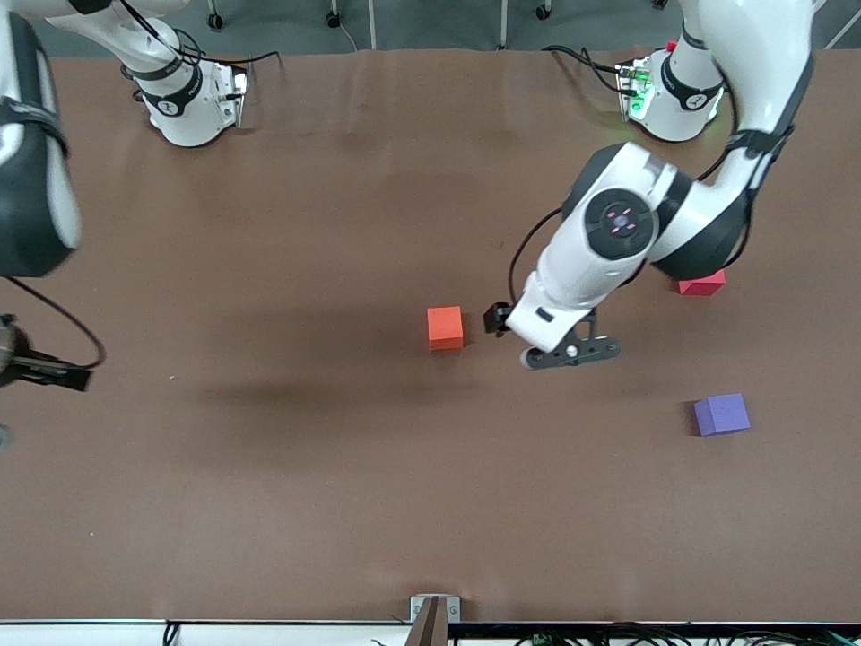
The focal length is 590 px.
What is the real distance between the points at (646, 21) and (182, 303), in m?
2.284
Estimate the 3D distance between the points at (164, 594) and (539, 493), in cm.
64.9
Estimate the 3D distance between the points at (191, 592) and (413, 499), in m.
0.395
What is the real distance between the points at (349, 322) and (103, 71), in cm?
86.5
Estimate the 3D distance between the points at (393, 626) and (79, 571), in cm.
53.6
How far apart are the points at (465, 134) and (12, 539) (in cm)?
114.5
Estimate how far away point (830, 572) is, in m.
0.969
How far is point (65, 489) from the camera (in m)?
1.043
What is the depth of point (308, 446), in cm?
106.7
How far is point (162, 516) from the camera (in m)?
1.024
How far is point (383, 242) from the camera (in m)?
1.204
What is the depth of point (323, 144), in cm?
129.3
